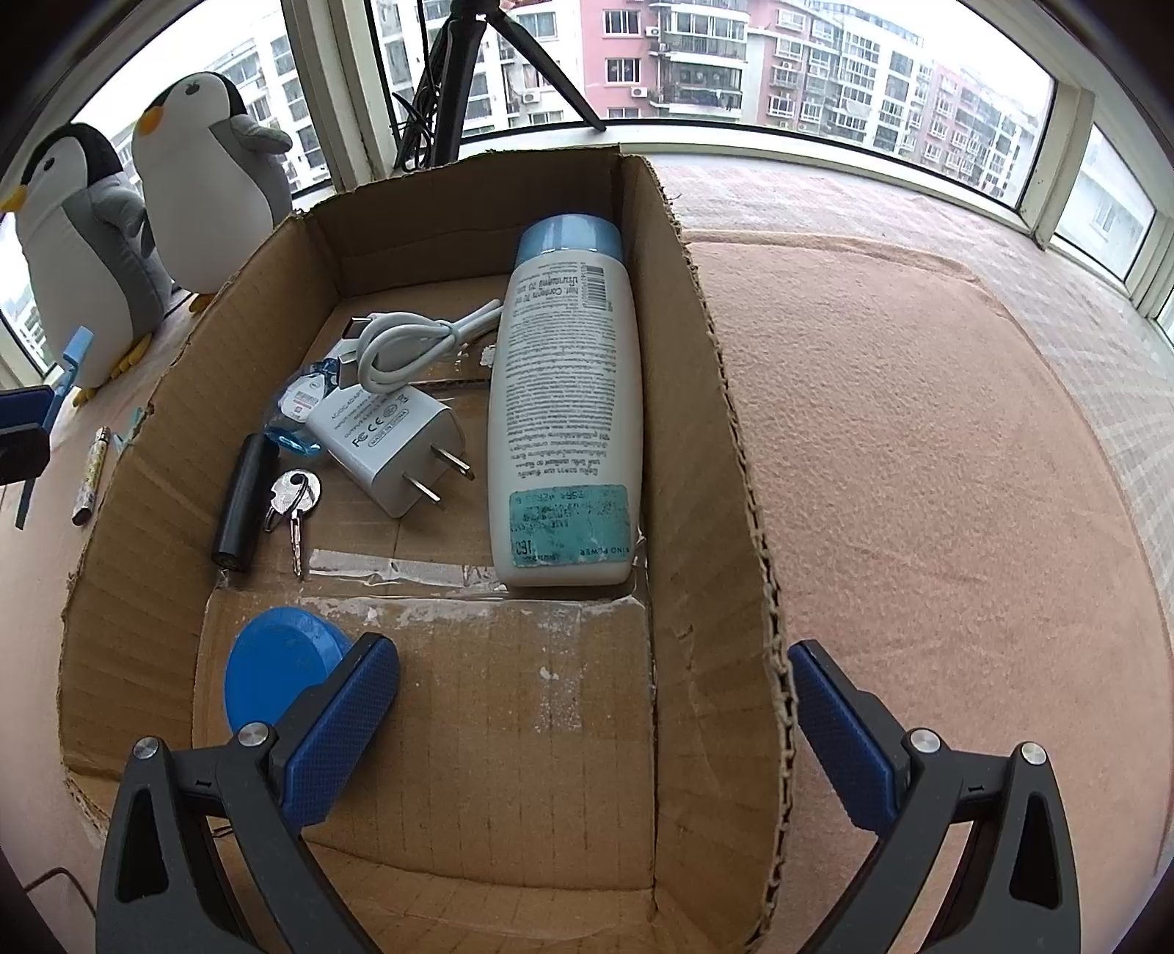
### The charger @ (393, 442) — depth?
0.11 metres.

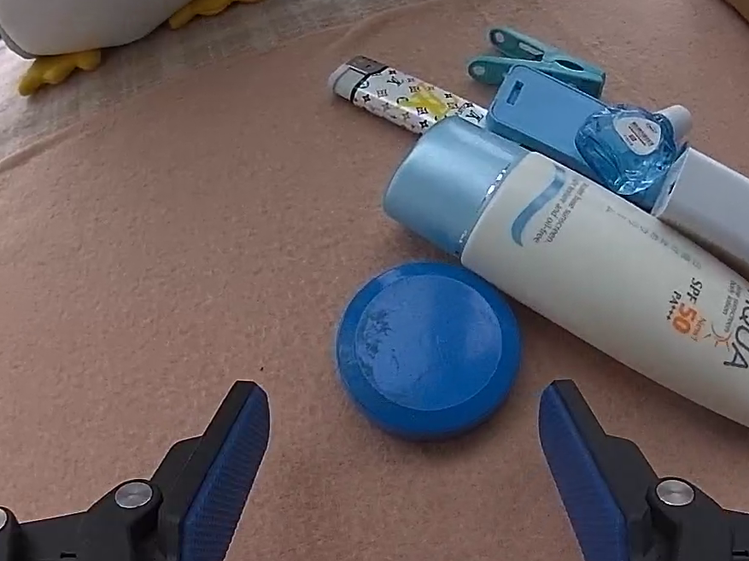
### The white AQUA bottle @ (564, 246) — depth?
0.12 metres.

